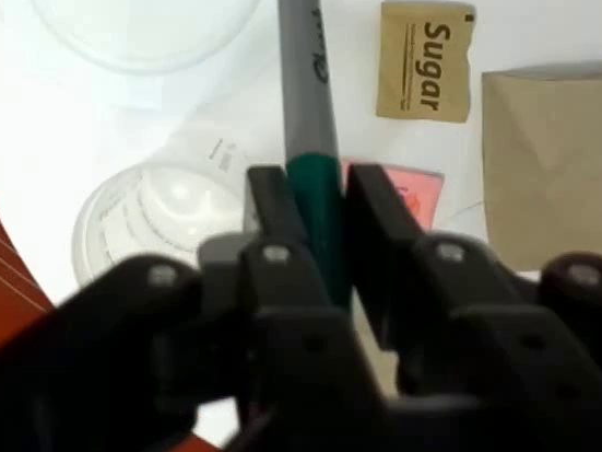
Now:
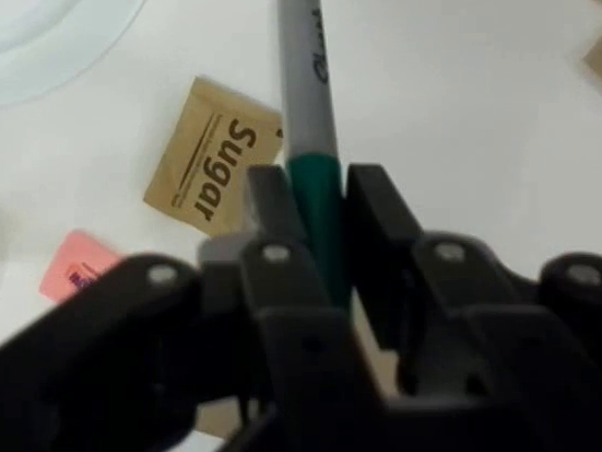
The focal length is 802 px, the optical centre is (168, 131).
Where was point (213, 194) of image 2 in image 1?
[432, 88]
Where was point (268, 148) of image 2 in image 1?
[463, 36]
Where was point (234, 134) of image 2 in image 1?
[431, 34]
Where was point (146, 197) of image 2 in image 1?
[378, 111]
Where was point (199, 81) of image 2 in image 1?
[385, 5]
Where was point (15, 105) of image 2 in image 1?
[246, 83]
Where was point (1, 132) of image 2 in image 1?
[243, 108]
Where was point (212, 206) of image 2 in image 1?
[434, 97]
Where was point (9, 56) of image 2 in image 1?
[227, 48]
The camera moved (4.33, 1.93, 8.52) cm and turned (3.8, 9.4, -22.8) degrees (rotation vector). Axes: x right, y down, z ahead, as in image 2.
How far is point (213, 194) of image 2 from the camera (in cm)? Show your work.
Match in image 1: (432, 88)
Lens distortion: small
Without the rotation = (432, 88) rotated by (-3.8, -9.4, 22.8) degrees = (282, 217)
Parallax in x = 282 − 213 = 69 px
Pixels from centre = 282 − 168 = 114 px
Depth = (focal length × move right − pixels from centre × move ahead) / parallax = (802 × 4.33 − 114 × 8.52) / 69 = (3472.66 − 971.28) / 69 = 2501.38 / 69 = 36.3 cm
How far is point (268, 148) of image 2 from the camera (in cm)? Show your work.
Match in image 1: (463, 36)
Lens distortion: small
Without the rotation = (463, 36) rotated by (-3.8, -9.4, 22.8) degrees = (326, 182)
Parallax in x = 326 − 268 = 58 px
Pixels from centre = 326 − 168 = 158 px
Depth = (focal length × move right − pixels from centre × move ahead) / parallax = (802 × 4.33 − 158 × 8.52) / 58 = (3472.66 − 1346.16) / 58 = 2126.5 / 58 = 36.7 cm
